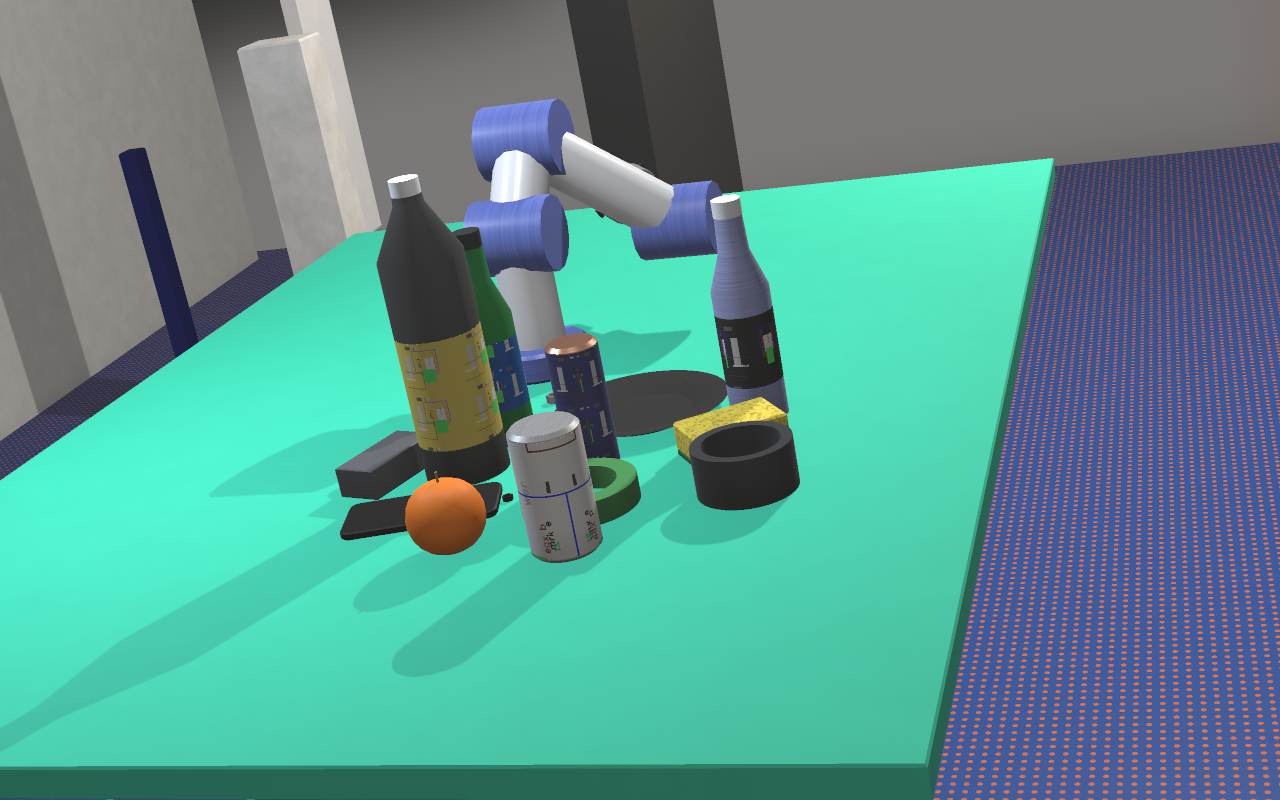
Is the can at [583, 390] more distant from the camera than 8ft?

Nope.

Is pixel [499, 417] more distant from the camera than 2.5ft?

Yep.

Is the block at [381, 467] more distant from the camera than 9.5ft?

Nope.

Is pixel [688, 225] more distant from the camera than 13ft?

Nope.

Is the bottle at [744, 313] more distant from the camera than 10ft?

Nope.

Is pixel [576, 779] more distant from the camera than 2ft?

Yep.

